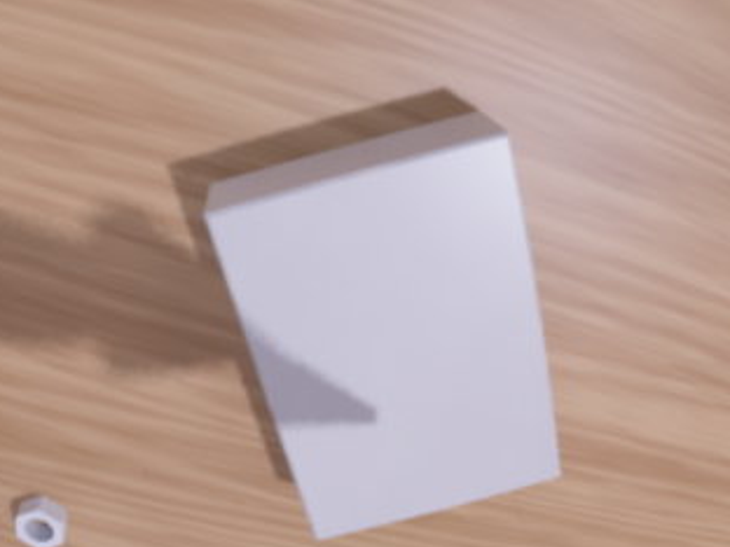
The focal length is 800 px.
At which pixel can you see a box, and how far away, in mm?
(394,321), 164 mm

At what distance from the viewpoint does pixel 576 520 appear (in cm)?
22.2

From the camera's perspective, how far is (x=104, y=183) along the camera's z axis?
16.9cm

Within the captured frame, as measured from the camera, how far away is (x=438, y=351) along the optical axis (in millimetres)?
168

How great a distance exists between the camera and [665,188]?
0.606 feet

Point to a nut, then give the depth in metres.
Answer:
(38, 531), 0.200 metres

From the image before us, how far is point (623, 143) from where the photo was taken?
17.9 centimetres

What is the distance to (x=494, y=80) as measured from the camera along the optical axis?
17.0cm
